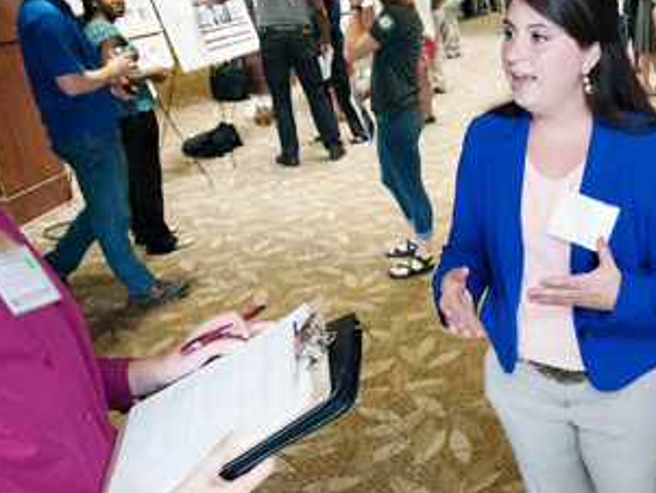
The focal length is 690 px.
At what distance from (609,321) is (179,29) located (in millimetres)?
4542

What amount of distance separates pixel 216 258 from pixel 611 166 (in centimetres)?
325

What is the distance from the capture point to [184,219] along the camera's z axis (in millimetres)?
4919

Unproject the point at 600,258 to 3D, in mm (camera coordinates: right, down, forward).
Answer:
(493, 21, 1176)

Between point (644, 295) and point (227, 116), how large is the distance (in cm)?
698

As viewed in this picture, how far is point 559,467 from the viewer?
1.45 metres

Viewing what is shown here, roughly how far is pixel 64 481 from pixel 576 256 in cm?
90

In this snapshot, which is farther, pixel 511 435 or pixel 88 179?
pixel 88 179

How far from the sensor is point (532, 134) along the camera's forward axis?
4.42 feet

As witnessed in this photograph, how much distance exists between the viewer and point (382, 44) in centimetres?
326

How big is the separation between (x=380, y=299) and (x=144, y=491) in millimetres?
2593

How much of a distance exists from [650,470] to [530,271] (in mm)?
479

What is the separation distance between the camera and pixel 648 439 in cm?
132

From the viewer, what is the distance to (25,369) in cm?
90

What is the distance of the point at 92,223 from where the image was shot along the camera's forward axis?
3540 mm

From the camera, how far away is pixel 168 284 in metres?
3.90

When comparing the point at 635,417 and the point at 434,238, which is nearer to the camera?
the point at 635,417

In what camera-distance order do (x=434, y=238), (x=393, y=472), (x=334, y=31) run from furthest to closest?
1. (x=334, y=31)
2. (x=434, y=238)
3. (x=393, y=472)

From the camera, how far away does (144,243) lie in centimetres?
446

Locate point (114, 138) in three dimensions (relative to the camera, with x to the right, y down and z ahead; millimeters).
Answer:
(-955, -521, 3410)

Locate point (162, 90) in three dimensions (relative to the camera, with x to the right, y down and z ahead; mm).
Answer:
(-2123, -2140, 9664)

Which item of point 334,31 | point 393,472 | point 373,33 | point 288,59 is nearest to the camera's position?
point 393,472

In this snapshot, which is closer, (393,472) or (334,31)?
(393,472)
